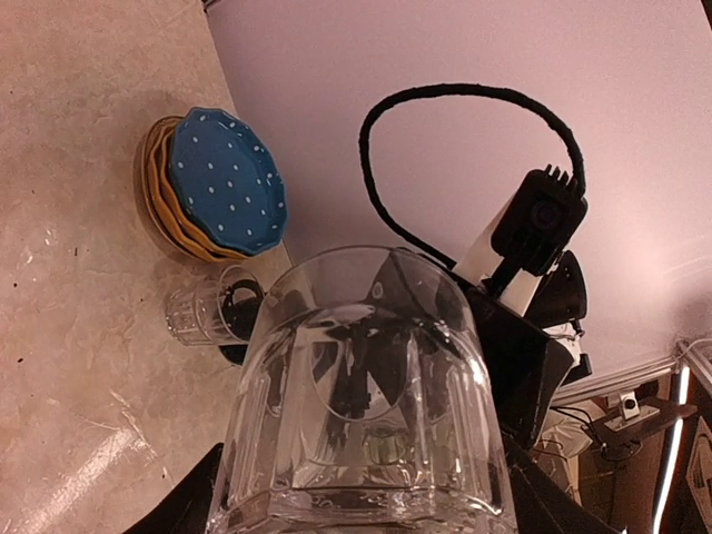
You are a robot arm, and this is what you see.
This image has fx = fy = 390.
(1) What's the depth to the point at (x=264, y=21) in cm? Roughly is fine.
Solution: ~64 cm
(2) What's the depth to the point at (x=258, y=58) in cm? Roughly is fine.
Solution: ~67 cm
(3) What's the depth to the point at (x=169, y=241) in cm? Roughly is fine.
Solution: ~43 cm
(4) What's the depth to the point at (x=302, y=56) in cm? Roughly is fine.
Solution: ~65 cm
(5) What's the depth to the point at (x=619, y=18) in cm? Roughly is fine.
Solution: ~49 cm
(6) What's the depth to the point at (x=312, y=149) in cm? Roughly is fine.
Solution: ~70 cm
